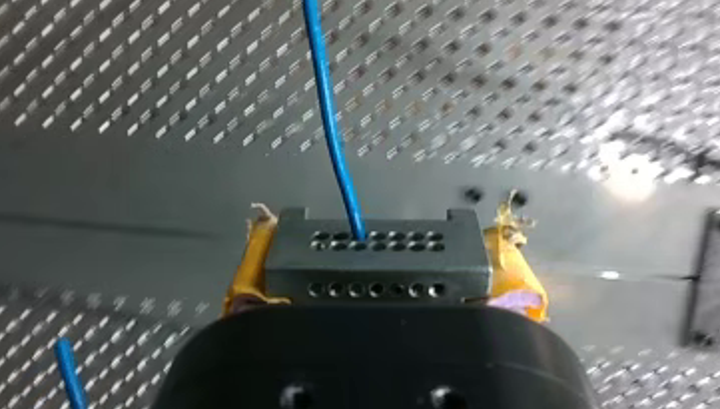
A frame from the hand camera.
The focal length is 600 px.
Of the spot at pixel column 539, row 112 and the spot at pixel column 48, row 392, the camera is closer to the spot at pixel column 539, row 112.
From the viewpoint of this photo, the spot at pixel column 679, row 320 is 16 in away.
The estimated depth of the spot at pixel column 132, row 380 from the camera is 18 in.
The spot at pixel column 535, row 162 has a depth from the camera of 16 in.
